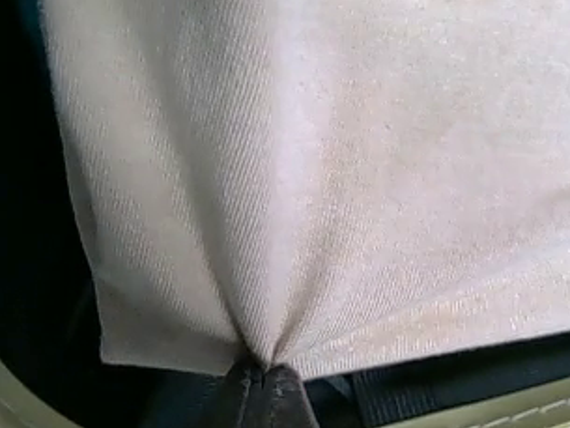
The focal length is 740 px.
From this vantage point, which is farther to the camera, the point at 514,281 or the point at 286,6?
the point at 514,281

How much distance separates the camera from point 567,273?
182 millimetres

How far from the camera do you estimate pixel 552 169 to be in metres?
0.17

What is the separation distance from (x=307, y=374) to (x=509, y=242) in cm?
5.7

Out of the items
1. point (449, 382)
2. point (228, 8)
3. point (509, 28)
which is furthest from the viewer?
point (449, 382)

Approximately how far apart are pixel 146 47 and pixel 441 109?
64mm

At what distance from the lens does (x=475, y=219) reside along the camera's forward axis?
0.554 feet

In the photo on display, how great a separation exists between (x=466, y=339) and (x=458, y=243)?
29mm

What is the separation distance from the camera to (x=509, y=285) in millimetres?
178

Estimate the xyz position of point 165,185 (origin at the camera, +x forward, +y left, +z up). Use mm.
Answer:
(147, 24, 5)

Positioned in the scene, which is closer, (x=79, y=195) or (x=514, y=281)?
(x=79, y=195)

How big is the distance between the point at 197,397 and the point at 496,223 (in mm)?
89

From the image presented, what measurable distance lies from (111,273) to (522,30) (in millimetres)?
102

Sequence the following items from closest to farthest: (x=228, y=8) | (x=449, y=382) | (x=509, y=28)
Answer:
(x=228, y=8) < (x=509, y=28) < (x=449, y=382)

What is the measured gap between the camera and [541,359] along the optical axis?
0.704ft

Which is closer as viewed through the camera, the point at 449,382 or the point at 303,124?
the point at 303,124

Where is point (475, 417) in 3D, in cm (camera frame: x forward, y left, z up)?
(20.0, -5.4, -5.7)

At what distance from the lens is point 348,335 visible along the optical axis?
16.3cm

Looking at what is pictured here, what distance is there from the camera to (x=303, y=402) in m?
0.12

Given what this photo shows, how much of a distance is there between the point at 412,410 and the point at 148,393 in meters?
0.07

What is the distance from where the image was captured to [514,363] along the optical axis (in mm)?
214

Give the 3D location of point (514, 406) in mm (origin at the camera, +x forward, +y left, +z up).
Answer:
(202, -65, -54)

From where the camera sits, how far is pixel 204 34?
5.36 inches
